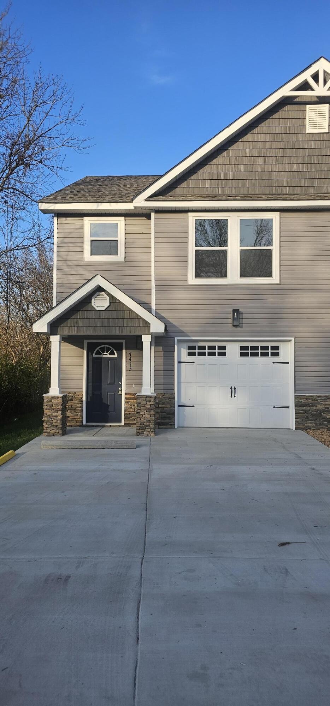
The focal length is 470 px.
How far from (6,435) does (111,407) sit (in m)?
2.74

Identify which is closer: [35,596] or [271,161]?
[35,596]

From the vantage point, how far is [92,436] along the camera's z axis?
392 inches

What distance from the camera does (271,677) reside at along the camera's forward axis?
272 centimetres

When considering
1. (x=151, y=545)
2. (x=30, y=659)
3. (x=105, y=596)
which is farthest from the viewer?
(x=151, y=545)

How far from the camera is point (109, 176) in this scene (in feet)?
46.7

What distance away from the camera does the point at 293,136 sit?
11266mm

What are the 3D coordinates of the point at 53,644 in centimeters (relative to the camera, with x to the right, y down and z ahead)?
(-72, 188, 303)

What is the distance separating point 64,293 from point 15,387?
4662 mm

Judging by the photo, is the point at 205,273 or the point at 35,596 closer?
the point at 35,596

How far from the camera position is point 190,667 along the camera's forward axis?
2809 millimetres

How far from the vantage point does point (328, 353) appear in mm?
11180

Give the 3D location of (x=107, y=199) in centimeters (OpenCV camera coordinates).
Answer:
(-140, -370, 1136)

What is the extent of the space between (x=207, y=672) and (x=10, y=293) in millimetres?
12204

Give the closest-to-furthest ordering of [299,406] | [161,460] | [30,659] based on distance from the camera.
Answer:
[30,659] < [161,460] < [299,406]

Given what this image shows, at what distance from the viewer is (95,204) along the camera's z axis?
11.4 meters

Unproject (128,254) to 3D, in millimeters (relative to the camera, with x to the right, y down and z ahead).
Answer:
(-915, -2447, 11641)

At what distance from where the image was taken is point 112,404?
1171cm

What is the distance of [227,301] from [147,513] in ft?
22.2

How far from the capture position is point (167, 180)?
11.0 metres

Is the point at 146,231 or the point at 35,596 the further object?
the point at 146,231

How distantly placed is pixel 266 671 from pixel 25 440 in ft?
28.9

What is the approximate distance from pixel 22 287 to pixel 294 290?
25.2 feet
